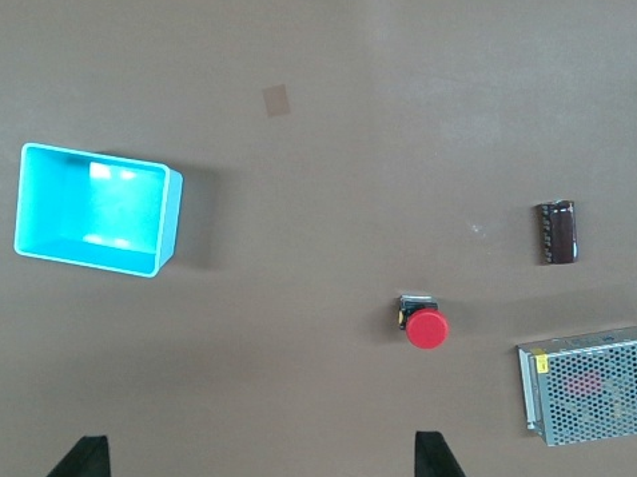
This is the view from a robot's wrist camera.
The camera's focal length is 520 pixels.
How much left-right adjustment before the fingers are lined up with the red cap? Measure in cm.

About 13.1 centimeters right, I think.

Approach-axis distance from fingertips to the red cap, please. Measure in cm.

Around 31.2 centimeters forward.

